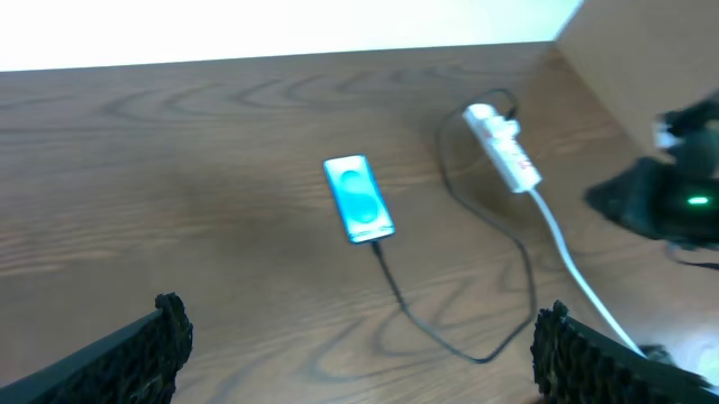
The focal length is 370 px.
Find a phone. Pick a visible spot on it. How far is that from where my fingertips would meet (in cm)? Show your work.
Where the fingertips would meet: pixel (358, 331), depth ≈ 9.5 cm
Phone: pixel (351, 177), depth ≈ 61.1 cm
Ahead = object depth − fingertip depth = 61.1 − 9.5 = 51.6 cm
Right of the fingertips ≈ -1.7 cm
Down from the fingertips ≈ -7.5 cm
Straight-line distance = √(ahead² + right² + down²) = √(51.6² + (-1.7)² + (-7.5)²) = 52.2 cm
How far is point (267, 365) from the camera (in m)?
0.454
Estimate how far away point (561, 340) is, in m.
0.086
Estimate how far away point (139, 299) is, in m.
0.454
